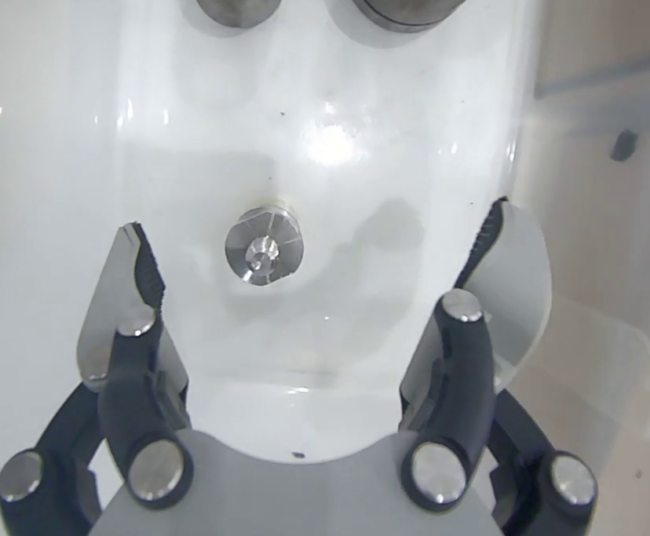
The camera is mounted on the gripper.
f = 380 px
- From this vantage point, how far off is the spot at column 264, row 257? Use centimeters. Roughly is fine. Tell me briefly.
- Looks like 12 cm.
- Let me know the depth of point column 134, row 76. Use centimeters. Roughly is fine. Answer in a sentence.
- The depth is 14 cm.
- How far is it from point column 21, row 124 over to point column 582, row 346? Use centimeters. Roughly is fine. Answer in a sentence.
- They're about 23 cm apart.
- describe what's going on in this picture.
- an open gripper is hovering over a glossy white container, with a shiny metal part sitting between its fingers. two more round metal pieces are partly cut off at the top edge. a bright light is reflecting off the white surface, and there's a beige area off to the right.
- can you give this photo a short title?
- gripper over a white bin
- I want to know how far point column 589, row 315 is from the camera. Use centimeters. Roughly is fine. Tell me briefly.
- 13 cm, roughly.
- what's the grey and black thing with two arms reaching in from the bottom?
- a robot gripper
